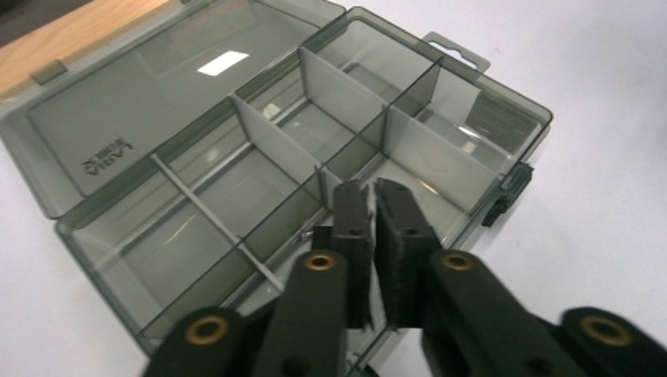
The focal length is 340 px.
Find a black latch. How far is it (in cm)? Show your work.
Position in the image: (519, 176)
Opposite edges: (487, 225), (527, 165)
Apparent span = √((527 - 487)² + (225 - 165)²) = 72 px
Physical span ≈ 3.4 cm
Depth = focal length × physical span / apparent span = 340 × 3.4 / 72 = 16.1 cm
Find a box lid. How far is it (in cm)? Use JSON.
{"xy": [107, 106], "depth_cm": 21.5}
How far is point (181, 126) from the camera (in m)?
0.208
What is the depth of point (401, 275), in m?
0.076
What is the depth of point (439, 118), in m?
0.211
